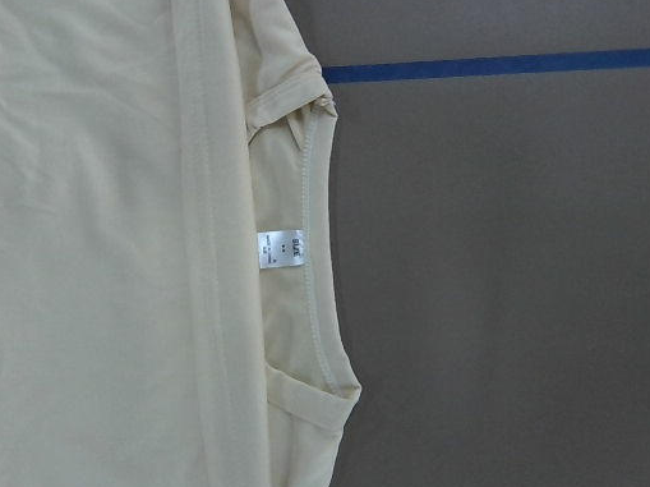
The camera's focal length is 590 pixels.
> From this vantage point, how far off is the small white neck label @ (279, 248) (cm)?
about 33 cm
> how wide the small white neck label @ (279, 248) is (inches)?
about 1 in
